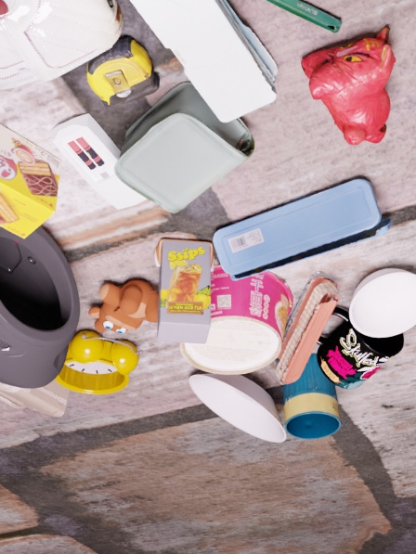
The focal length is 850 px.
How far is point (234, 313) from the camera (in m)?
1.129
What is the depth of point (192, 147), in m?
0.881
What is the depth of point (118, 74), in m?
0.833
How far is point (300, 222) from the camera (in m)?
1.006
